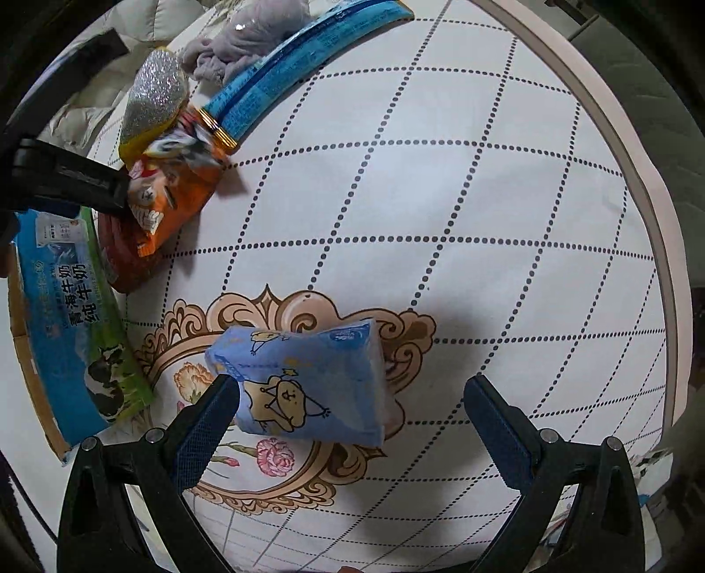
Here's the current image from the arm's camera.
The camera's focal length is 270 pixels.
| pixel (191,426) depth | 69 mm |
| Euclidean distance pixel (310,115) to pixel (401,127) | 57 mm |
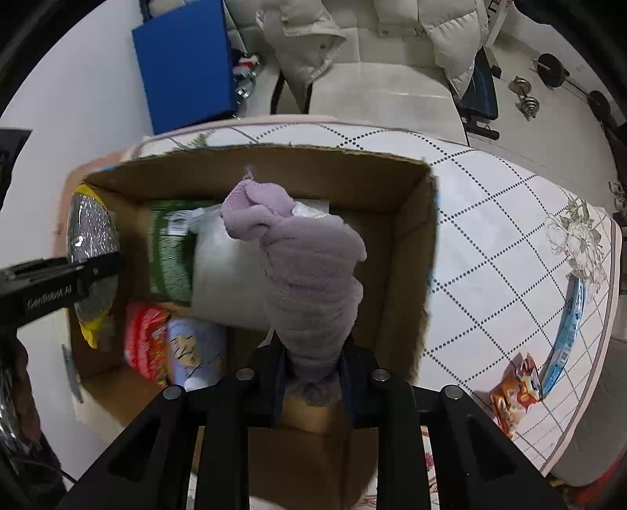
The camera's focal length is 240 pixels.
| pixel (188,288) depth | 213 mm |
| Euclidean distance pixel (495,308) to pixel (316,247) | 233 mm |
